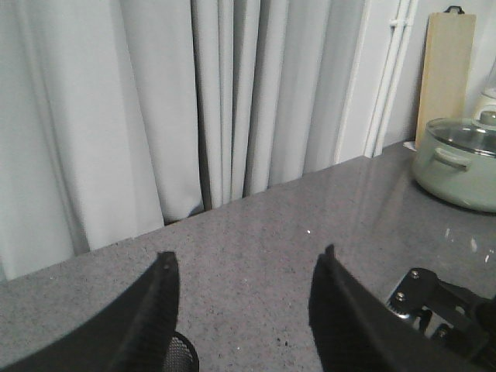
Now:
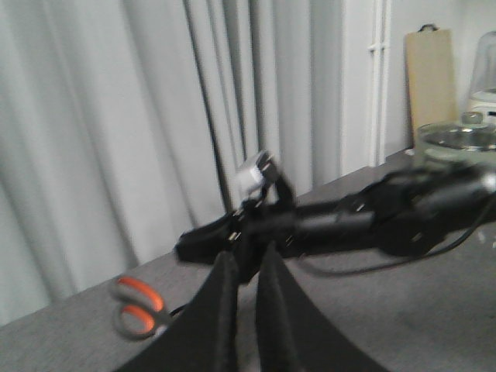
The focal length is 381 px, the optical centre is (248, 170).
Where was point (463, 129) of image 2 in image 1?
[477, 129]
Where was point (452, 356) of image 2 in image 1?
out of view
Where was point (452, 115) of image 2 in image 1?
[459, 109]
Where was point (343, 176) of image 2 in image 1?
[336, 164]
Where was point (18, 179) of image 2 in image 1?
out of view
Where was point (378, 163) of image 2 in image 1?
[374, 153]
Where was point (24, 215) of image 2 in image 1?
out of view
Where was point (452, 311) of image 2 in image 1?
hidden
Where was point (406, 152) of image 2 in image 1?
[405, 144]
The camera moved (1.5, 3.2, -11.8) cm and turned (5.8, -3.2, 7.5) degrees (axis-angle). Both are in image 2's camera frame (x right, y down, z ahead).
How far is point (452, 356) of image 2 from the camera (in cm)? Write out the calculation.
In image 1: out of view, so can't triangulate
Depth ≈ 49.0 cm
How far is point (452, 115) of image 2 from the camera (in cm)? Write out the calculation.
In image 1: (459, 109)
Lens distortion: small
Corrected for the turn = (459, 109) rotated by (-5.8, 3.2, -7.5) degrees = (477, 118)
Parallax in x = 477 - 452 = 25 px
Pixels from centre = 477 - 248 = 229 px
Depth = (focal length * move right - pixels from centre * move ahead) / parallax = (381 * 1.5 - 229 * (-11.8)) / 25 = (571.5 - (-2702.2)) / 25 = 3273.7 / 25 = 130.9 cm
